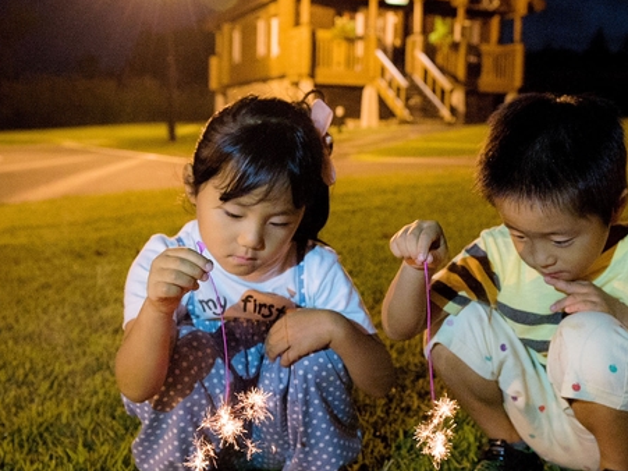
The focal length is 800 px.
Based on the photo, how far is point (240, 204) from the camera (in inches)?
80.0

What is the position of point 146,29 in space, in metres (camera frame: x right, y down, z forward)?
(-10.40, -12.93, 51.96)

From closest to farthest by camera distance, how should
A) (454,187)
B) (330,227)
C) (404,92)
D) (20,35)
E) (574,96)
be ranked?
1. (574,96)
2. (330,227)
3. (454,187)
4. (404,92)
5. (20,35)

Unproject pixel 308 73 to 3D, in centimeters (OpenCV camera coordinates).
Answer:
(-13, -434, 2161)

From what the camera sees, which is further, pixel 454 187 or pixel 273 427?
pixel 454 187

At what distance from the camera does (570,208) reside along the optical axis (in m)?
1.92

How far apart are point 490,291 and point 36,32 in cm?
4952

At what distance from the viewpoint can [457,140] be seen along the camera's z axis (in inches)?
665

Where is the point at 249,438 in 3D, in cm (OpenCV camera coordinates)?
(-18, 57, 227)

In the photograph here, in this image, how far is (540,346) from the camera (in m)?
2.22

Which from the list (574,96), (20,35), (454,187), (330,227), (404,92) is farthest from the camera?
(20,35)

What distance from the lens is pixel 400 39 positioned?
24.4 meters

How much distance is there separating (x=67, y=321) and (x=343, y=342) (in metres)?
2.70

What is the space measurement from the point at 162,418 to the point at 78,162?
14923 millimetres

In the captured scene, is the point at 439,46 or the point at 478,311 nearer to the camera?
the point at 478,311

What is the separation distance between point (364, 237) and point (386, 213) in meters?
1.29

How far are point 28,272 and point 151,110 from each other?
3232 centimetres

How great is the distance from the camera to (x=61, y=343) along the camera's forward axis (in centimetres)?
394

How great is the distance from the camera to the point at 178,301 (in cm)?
192

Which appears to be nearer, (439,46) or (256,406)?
(256,406)

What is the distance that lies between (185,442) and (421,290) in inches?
28.7

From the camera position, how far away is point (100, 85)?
3685cm

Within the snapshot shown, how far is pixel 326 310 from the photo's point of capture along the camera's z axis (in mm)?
2067
